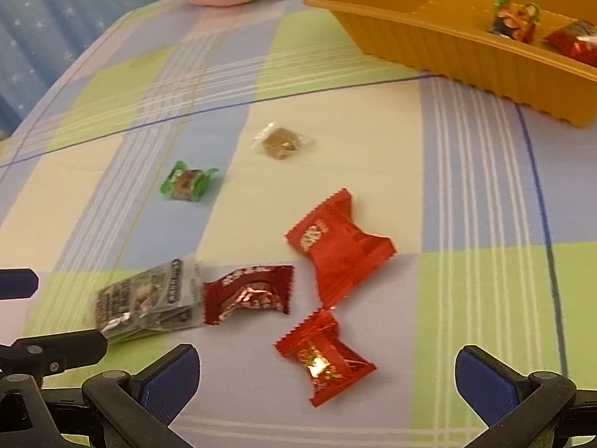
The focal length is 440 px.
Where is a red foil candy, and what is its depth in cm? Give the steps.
Pixel: (252, 285)
Opposite edges: (204, 300), (291, 286)
Apparent span = sqrt((291 - 204)^2 + (300 - 286)^2) = 88 px
True span ≈ 5.2 cm
Distance = focal length * true span / apparent span = 440 * 5.2 / 88 = 26.0 cm
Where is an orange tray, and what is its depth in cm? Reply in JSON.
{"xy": [421, 30], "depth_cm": 28.3}
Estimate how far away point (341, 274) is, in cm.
22.8
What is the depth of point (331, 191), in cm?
28.8
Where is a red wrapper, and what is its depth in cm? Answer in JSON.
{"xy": [333, 367], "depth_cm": 19.7}
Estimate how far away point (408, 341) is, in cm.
21.3
